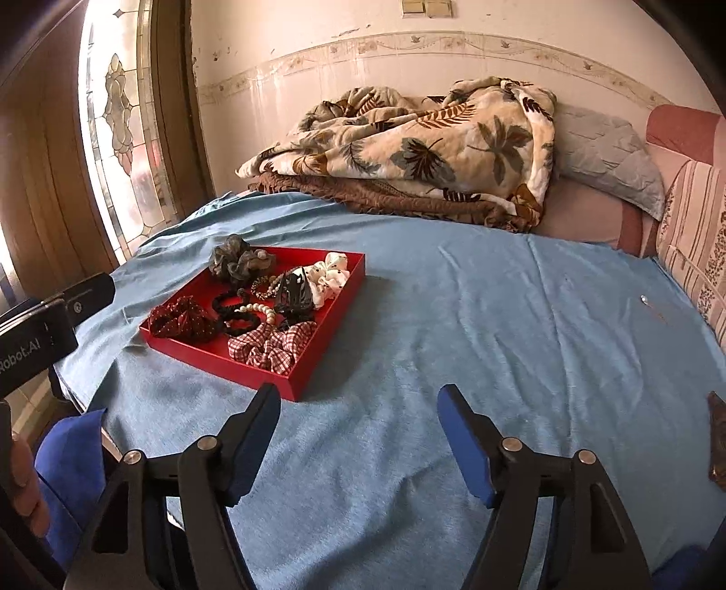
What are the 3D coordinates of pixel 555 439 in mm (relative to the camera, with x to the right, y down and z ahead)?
(172, 110, 180)

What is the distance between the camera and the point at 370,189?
0.631 metres

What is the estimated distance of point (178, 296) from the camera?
336 mm

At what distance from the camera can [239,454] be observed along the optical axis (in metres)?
0.068

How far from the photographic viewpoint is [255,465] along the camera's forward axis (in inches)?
3.00

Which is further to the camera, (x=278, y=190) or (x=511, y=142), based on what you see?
(x=278, y=190)

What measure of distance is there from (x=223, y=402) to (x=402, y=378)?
0.568 feet

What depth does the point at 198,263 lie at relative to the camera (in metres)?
0.493

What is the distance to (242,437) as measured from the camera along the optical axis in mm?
73

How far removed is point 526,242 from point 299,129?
78.4 cm

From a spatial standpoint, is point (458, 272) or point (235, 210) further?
point (235, 210)

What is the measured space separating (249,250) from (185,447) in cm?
30.0

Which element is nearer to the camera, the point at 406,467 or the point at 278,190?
the point at 406,467

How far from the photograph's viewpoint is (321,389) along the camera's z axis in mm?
250

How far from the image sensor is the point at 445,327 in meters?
0.313

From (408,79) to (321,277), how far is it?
81.6 cm

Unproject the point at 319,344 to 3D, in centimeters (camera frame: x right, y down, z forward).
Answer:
(-3.9, 3.1, 27.3)

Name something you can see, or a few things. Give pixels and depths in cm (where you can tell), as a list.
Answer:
- grey scrunchie (238, 261): 36.3 cm
- pearl bracelet (257, 311)
- checked scrunchie (270, 345): 25.0 cm
- dark red scrunchie (184, 320): 27.3 cm
- leaf-patterned blanket (422, 150): 51.6 cm
- white scrunchie (329, 272): 35.8 cm
